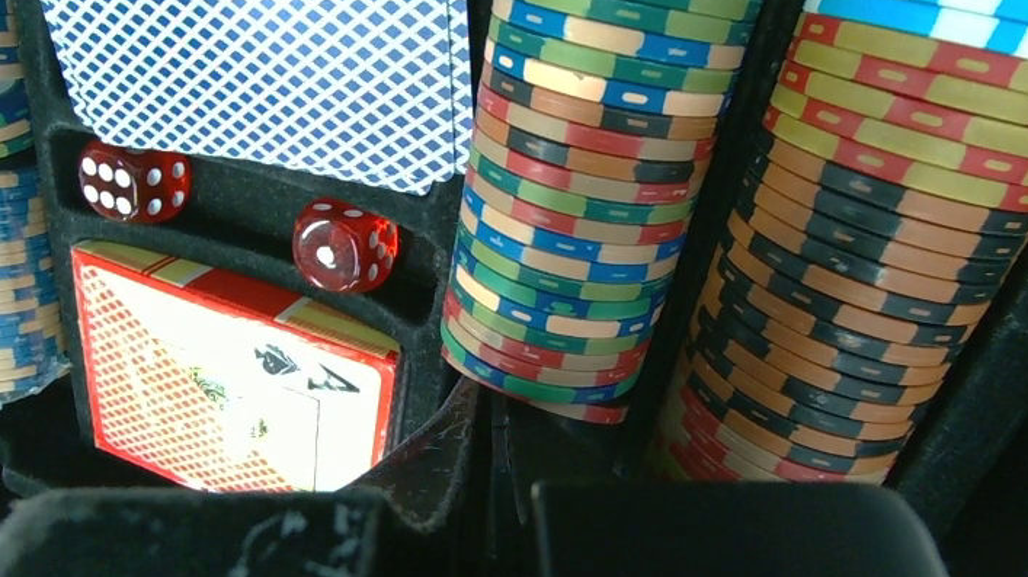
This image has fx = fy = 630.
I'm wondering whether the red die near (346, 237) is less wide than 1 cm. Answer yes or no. no
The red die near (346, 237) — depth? about 5.2 in
